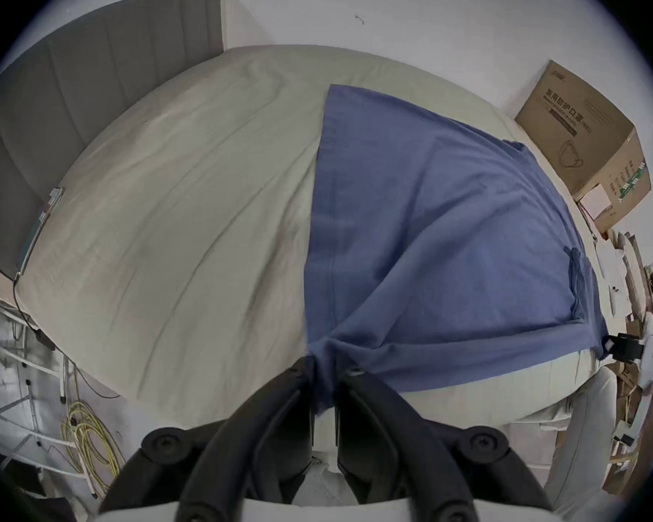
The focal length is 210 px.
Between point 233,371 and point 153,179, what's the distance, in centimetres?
22.0 cm

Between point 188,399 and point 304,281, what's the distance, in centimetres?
11.9 cm

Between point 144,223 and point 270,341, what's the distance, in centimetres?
16.5 cm

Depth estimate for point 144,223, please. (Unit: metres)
0.155 m

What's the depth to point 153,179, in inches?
7.0 in

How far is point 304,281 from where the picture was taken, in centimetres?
15.2 cm

